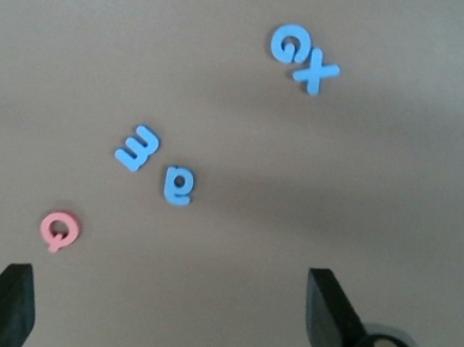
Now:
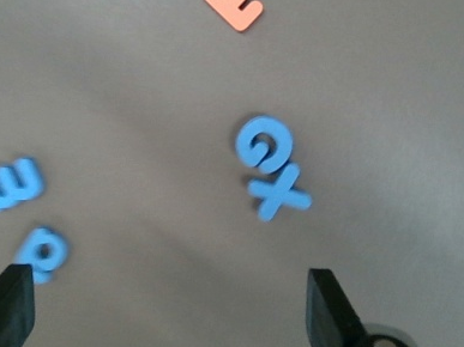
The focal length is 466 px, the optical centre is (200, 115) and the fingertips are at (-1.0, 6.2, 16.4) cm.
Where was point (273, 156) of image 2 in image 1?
[300, 49]
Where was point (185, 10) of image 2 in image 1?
out of view
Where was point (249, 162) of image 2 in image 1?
[286, 60]
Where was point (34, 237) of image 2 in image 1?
[169, 175]
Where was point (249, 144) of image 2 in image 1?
[281, 48]
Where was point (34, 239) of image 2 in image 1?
[169, 177]
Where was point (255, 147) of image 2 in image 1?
[286, 49]
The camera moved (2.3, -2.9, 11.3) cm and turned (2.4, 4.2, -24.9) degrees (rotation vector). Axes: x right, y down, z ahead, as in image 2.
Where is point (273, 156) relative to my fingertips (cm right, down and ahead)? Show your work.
Same point in image 1: (300, 49)
Lens distortion: small
Without the rotation = (300, 49) rotated by (-2.4, -4.2, 24.9) degrees = (279, 109)
Shift in y = 109 - 156 = -47 px
Pixels from centre = 109 - 115 = -6 px
Depth = (focal length * move down - pixels from centre * move ahead) / shift = (466 * (-2.9) - (-6) * 11.3) / (-47) = (-1351.4 - (-67.8)) / (-47) = -1283.6 / (-47) = 27.3 cm
Right of the camera = (x - centre x) * depth / focal length = (273 - 200) * 27.3 / 466 = 4.3 cm
Down from the camera = (y - centre y) * depth / focal length = (156 - 115) * 27.3 / 466 = 2.4 cm
From the fingertips = (right, down, depth) - fingertips = (4.3, 2.4, 27.3) - (-1.0, 6.2, 16.4) = (5.3, -3.8, 10.9) cm
Between the fingers? no
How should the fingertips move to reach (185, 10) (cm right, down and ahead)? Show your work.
Same point in image 1: out of view, so can't triangulate
Depth ~ 26.9 cm
Right of the camera = (x - centre x) * depth / focal length = (185 - 200) * 26.9 / 466 = -0.9 cm
Down from the camera = (y - centre y) * depth / focal length = (10 - 115) * 26.9 / 466 = -6.1 cm
From the fingertips = (right, down, depth) - fingertips = (-0.9, -6.1, 26.9) - (-1.0, 6.2, 16.4) = (0.1, -12.3, 10.5) cm
Between the fingers? no
